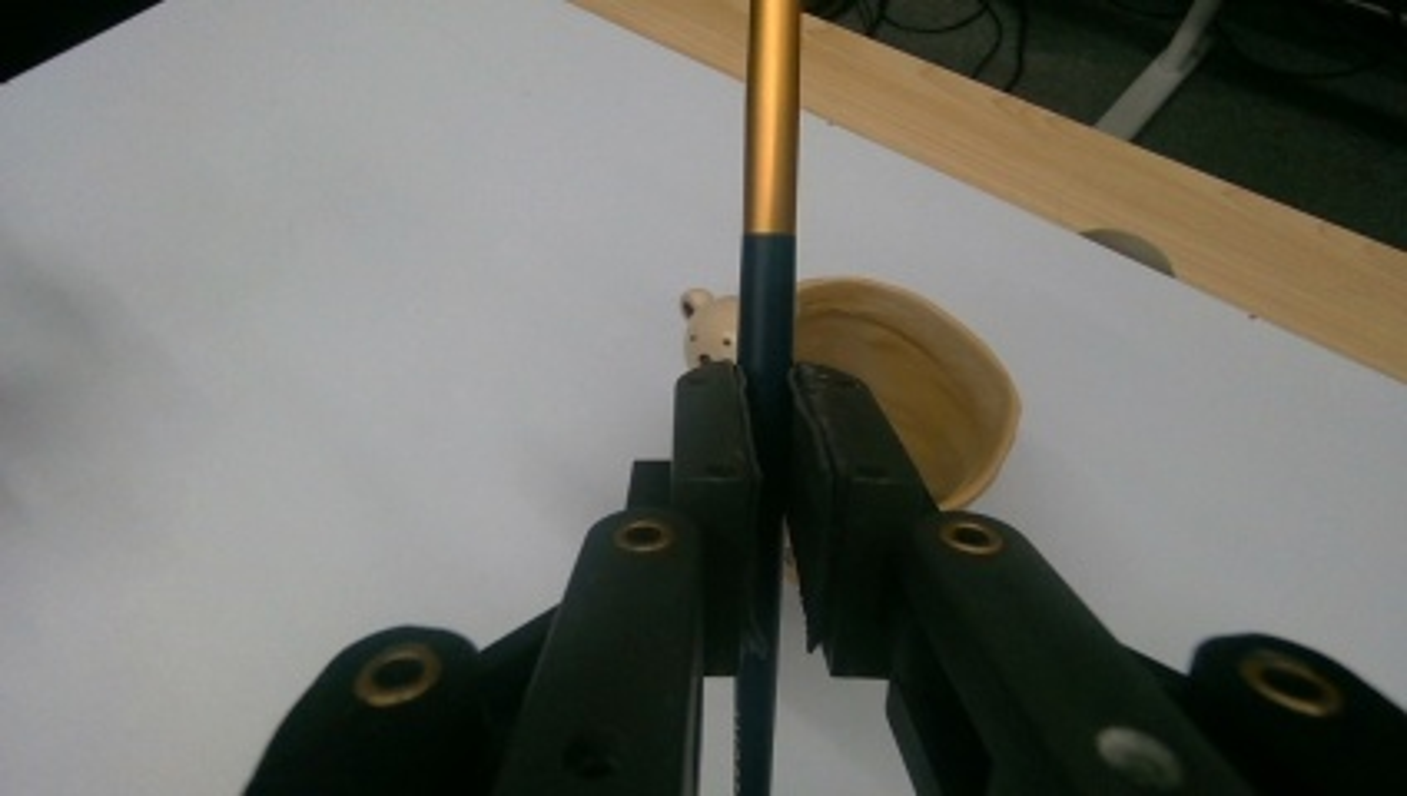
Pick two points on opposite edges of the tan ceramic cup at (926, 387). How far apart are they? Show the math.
True size ≈ 7.1 cm
Endpoints: (820, 279), (1001, 464)
Apparent size = √((1001 − 820)² + (464 − 279)²) = 259 px
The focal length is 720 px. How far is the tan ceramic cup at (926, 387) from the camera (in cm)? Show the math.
Distance from the camera = focal length × true size ÷ apparent size = 720 × 7.1 ÷ 259 = 19.7 cm
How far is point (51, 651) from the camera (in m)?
0.24
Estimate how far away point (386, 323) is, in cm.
30.8
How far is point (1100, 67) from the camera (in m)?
1.47
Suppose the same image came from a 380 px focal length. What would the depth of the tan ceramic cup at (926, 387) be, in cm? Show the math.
Distance from the camera = focal length × true size ÷ apparent size = 380 × 7.1 ÷ 259 = 10.4 cm
